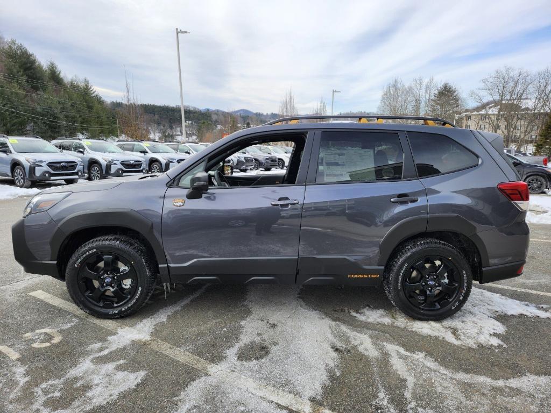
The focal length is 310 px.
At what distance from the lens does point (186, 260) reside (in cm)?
272

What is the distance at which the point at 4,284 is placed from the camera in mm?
3516

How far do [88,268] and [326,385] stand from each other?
7.41ft

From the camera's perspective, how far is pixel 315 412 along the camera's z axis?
1828mm

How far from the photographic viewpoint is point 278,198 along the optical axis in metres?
2.63

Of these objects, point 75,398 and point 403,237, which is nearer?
point 75,398

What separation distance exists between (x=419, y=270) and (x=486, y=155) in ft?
3.93

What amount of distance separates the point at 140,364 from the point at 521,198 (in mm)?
3377

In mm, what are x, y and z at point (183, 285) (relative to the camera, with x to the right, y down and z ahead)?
(-1089, 942, 3633)

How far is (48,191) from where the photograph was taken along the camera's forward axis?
2.96 m

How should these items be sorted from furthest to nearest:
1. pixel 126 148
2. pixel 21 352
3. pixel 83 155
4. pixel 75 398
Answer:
1. pixel 126 148
2. pixel 83 155
3. pixel 21 352
4. pixel 75 398

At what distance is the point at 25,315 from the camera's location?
9.41 ft

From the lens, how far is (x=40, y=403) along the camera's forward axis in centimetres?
187

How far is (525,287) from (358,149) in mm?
2760

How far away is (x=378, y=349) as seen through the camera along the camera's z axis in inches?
95.5

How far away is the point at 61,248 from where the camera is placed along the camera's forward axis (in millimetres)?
2783

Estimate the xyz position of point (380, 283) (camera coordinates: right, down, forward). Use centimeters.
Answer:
(96, 71, 282)

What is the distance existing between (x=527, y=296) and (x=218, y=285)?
3.46 m

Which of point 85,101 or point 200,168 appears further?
point 85,101

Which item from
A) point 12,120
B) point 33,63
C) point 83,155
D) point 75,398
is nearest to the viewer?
point 75,398

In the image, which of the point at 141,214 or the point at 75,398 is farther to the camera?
the point at 141,214

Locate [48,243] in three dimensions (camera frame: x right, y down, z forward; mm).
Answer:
(-2029, 334, 2730)

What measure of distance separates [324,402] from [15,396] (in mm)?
1933
